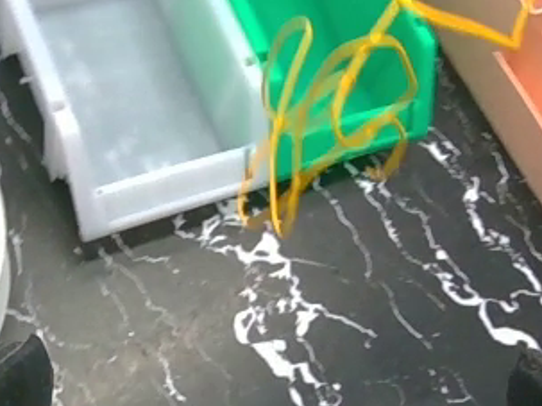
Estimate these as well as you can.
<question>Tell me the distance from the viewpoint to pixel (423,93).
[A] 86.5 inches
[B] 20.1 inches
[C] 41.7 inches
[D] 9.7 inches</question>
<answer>[B]</answer>
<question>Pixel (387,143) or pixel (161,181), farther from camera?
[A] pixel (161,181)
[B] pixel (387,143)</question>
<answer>[B]</answer>
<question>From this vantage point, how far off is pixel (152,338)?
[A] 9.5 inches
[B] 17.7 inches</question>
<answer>[B]</answer>
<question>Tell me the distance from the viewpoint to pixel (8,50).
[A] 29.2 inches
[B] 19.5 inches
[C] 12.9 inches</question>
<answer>[B]</answer>
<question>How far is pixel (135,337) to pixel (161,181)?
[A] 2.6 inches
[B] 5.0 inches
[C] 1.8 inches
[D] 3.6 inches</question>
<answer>[D]</answer>
